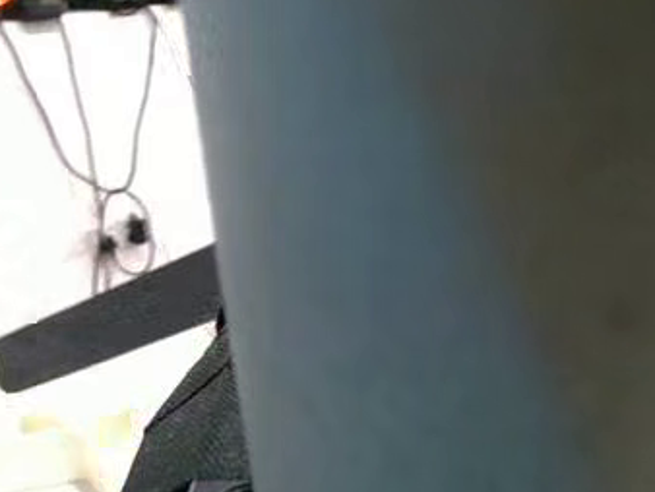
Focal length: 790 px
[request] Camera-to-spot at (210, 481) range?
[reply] Looks like 7.2 cm.
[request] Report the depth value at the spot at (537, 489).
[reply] The spot at (537, 489) sits about 5.3 cm away.
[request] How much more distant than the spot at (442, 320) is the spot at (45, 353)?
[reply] The spot at (45, 353) is farther by 56.3 cm.
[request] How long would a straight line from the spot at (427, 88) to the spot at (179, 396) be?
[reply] It comes to 5.3 cm.
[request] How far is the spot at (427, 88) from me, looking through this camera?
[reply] The spot at (427, 88) sits about 4.4 cm away.
